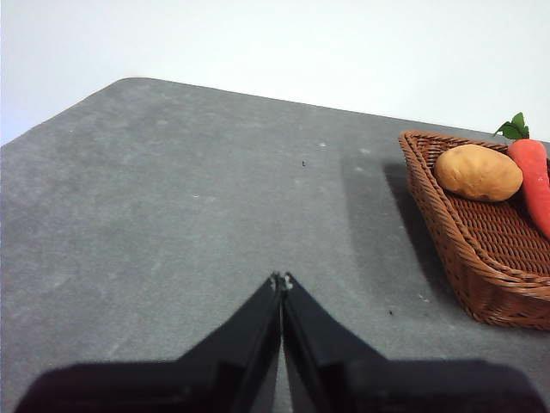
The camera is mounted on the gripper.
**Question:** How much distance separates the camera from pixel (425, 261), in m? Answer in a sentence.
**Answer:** The distance from the camera to pixel (425, 261) is 0.369 m.

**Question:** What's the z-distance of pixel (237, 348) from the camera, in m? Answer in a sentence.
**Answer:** Seen from the camera, pixel (237, 348) lies at a depth of 0.083 m.

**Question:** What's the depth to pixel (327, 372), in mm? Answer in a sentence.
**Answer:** The range from the camera to pixel (327, 372) is 65 mm.

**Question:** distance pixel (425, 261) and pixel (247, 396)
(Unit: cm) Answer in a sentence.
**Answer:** The estimated distance from pixel (247, 396) to pixel (425, 261) is 32.7 cm.

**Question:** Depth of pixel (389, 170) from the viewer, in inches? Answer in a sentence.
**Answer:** Along the camera's viewing axis, pixel (389, 170) is 21.3 in out.

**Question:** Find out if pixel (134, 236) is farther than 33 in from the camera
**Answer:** no

